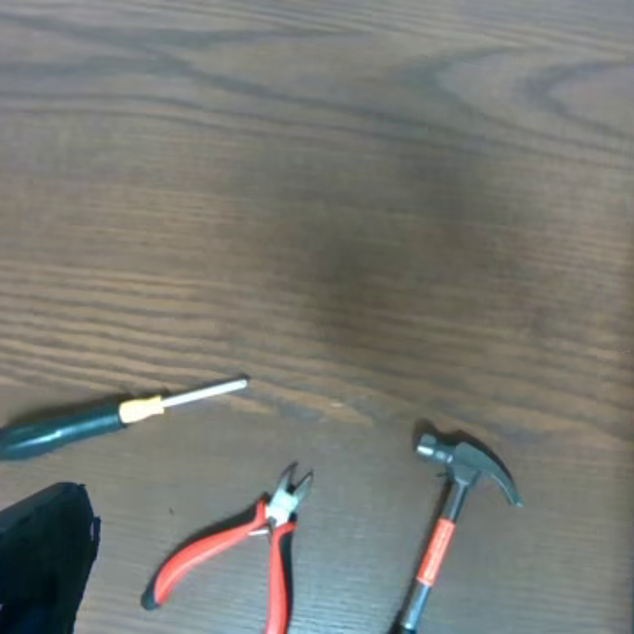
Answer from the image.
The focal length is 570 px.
- Where do I need to move, side to side and up and down, to be pointing at the red-handled pliers near (272, 520)?
a: right 5.8 cm and up 17.2 cm
b: right 5.8 cm and down 17.2 cm
c: left 5.8 cm and up 17.2 cm
d: left 5.8 cm and down 17.2 cm
- d: left 5.8 cm and down 17.2 cm
- The hammer near (467, 464) sits on which side of the fingers, left or right?
a: left
b: right
- b: right
- Is the screwdriver near (25, 441) left or right of the gripper, and by how much?
a: right 19.8 cm
b: left 19.8 cm
- b: left 19.8 cm
